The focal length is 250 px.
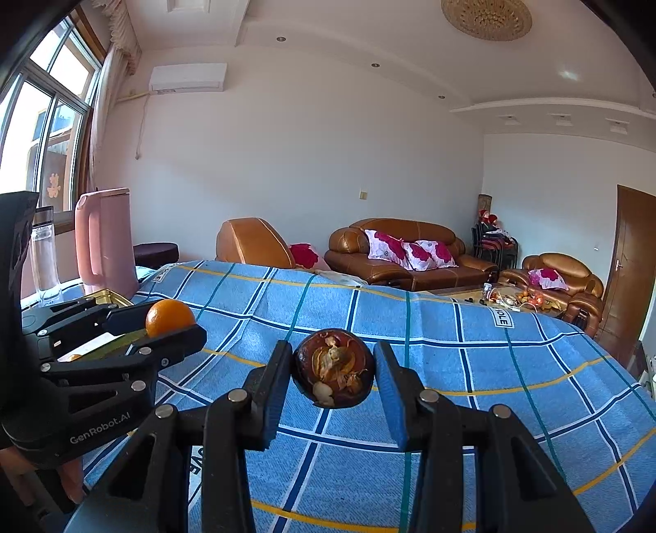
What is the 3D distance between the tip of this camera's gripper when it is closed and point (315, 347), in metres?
0.022

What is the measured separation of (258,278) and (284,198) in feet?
7.448

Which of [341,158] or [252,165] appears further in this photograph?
[341,158]

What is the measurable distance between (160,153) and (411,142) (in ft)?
9.821

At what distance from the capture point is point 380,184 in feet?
9.462

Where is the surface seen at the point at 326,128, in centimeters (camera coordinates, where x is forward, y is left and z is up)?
(240.4, 5.1, 168.5)

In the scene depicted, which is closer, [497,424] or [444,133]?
[497,424]

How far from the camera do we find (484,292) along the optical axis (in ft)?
4.934

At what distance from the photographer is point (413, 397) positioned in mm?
75

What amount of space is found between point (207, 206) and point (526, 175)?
14.799 ft

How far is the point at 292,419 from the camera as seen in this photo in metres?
0.201

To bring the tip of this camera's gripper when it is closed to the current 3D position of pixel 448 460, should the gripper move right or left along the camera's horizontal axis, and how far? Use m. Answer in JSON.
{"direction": "right", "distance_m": 0.029}

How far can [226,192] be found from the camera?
2210 millimetres

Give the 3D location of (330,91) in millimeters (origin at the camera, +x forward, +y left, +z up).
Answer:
(2248, 10, 2158)

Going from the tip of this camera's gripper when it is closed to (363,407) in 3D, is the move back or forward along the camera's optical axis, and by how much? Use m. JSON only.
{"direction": "forward", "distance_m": 0.092}

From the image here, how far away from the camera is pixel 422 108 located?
9.138ft

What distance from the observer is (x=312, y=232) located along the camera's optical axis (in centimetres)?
271.6

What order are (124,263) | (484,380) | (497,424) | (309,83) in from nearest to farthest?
1. (497,424)
2. (484,380)
3. (124,263)
4. (309,83)

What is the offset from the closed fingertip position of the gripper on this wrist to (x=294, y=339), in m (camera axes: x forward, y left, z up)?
(0.192, 0.049, -0.039)

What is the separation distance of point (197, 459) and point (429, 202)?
3700 mm

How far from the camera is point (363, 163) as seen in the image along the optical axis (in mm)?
2715

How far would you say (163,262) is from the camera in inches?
66.77

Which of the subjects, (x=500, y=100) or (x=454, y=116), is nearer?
(x=500, y=100)

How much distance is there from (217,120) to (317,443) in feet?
8.772

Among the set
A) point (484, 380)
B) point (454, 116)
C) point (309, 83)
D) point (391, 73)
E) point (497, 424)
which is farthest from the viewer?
point (454, 116)

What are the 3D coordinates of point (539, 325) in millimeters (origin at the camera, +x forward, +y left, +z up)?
(291, -327, -68)

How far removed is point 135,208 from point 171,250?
779mm
